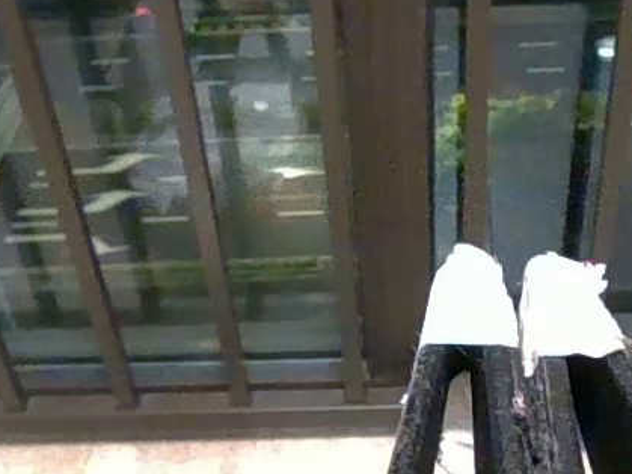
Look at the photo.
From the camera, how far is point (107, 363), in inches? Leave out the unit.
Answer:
43.1
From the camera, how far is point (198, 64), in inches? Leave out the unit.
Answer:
34.5
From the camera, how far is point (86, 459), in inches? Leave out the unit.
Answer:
44.2
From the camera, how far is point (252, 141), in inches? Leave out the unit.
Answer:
36.4
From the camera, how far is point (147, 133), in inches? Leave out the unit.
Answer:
36.5
